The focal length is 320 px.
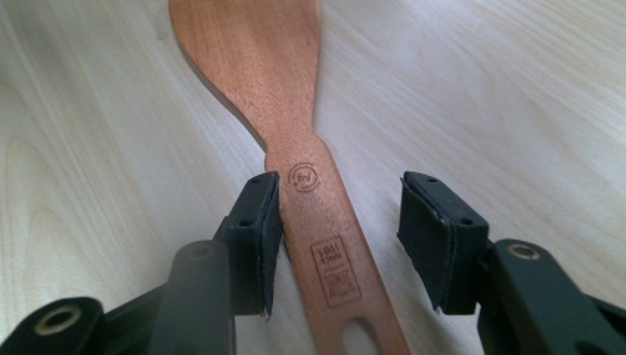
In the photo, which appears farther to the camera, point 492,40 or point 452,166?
point 492,40

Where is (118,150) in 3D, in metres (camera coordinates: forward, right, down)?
(0.135, -0.082, -0.012)

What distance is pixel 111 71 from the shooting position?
0.16 m

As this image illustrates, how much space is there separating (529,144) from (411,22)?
0.08 metres

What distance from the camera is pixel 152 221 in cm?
12.0

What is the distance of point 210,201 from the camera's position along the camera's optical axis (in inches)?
4.78

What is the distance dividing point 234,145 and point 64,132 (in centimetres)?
7.9

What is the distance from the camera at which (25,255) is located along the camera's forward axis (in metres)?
0.12

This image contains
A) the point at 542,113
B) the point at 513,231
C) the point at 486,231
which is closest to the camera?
the point at 486,231

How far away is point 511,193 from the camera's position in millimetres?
115

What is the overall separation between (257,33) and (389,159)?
0.09 m

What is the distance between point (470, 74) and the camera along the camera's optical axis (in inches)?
5.51

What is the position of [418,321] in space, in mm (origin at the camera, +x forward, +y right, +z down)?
(99, 33, 44)

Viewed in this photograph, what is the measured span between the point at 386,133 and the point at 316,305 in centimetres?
7.5

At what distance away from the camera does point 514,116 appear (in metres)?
0.13

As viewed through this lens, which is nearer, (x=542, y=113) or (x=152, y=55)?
(x=542, y=113)

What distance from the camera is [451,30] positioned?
0.15m
